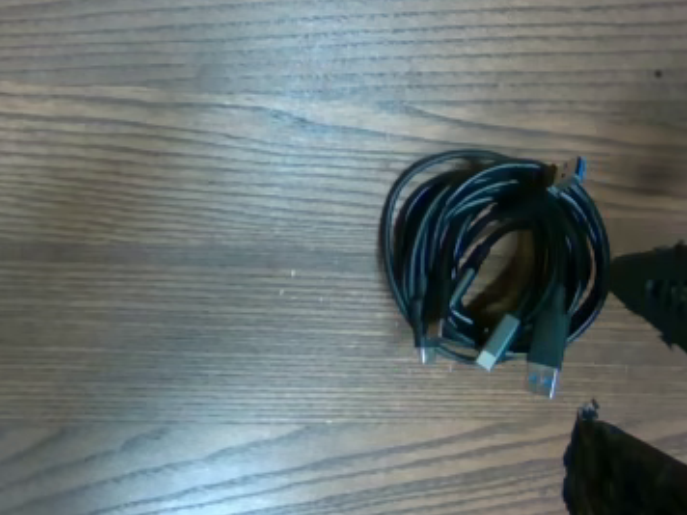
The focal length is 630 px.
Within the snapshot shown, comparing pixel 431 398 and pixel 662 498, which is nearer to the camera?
pixel 662 498

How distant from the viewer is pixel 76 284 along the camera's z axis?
284 mm

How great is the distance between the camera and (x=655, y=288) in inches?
9.69

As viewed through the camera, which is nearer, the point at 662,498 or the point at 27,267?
the point at 662,498

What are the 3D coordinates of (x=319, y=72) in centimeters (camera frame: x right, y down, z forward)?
(-1.2, -8.8, 29.4)

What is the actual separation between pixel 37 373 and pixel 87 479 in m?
0.06

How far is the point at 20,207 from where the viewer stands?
0.27 metres

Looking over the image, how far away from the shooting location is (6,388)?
0.28 meters

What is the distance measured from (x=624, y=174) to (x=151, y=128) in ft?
0.79

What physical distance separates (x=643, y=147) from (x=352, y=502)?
238mm

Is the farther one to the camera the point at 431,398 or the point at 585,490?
the point at 431,398

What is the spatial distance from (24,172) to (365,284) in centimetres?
17.1

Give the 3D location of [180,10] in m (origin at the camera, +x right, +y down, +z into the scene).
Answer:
(-0.074, -0.113, 0.274)

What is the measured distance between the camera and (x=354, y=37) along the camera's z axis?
0.967ft

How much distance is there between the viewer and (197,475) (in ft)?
1.03

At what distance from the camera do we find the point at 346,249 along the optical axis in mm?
312

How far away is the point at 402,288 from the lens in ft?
1.01

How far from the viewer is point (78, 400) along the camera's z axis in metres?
0.29

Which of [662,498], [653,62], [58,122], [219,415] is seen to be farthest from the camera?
[653,62]

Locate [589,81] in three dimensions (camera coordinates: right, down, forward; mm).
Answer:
(123, -89, 326)

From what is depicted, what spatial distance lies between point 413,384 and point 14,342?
199mm

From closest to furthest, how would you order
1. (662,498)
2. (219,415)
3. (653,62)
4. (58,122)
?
(662,498), (58,122), (219,415), (653,62)

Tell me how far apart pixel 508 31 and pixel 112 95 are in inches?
7.58
